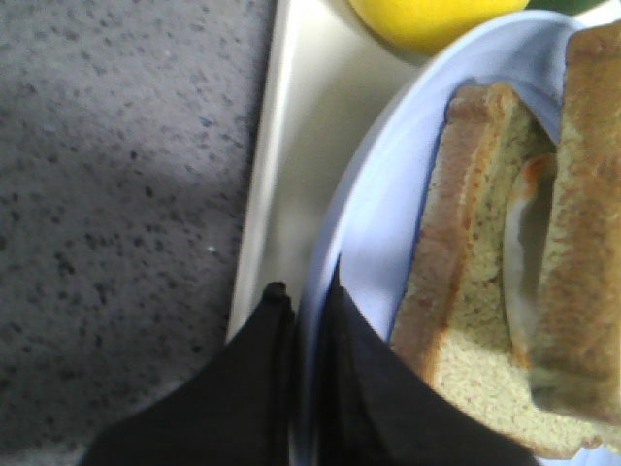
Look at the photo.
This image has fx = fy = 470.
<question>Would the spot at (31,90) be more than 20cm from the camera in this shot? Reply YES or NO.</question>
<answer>NO</answer>
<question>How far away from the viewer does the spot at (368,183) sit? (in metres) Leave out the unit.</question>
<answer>0.144</answer>
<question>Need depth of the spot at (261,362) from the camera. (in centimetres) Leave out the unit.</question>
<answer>7.8</answer>
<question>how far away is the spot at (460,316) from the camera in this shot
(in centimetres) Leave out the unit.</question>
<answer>14.5</answer>
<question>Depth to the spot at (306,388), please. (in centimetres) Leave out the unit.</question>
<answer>10.2</answer>
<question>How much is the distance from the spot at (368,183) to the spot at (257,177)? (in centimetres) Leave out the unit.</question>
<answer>3.3</answer>
